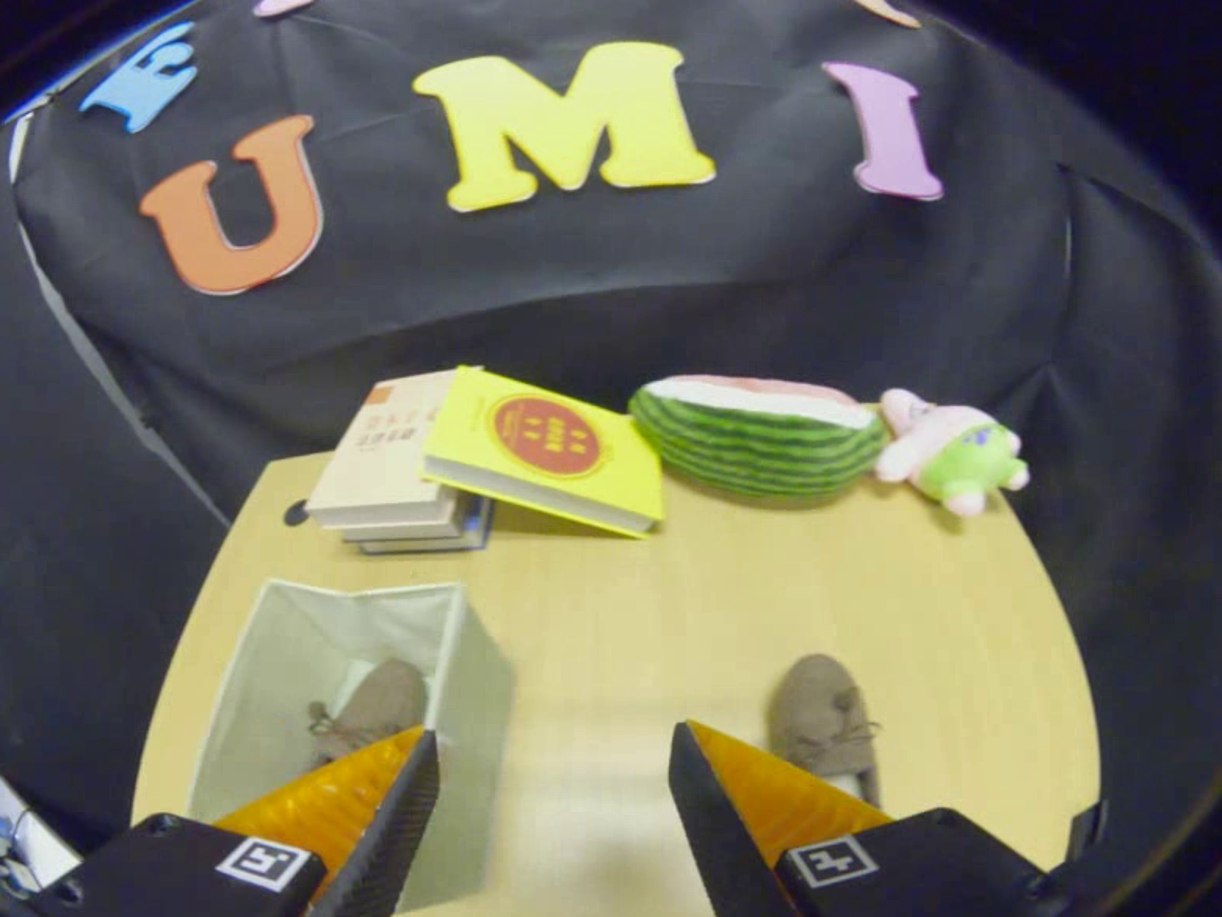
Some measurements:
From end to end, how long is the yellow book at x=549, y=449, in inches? 10.4in
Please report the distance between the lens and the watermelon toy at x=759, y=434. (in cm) 47.8cm
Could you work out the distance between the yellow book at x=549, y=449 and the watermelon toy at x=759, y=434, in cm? 22.5cm
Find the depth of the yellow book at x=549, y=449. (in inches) 21.4in
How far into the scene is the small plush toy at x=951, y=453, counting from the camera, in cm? 44.8cm
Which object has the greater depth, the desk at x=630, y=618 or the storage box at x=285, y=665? The desk
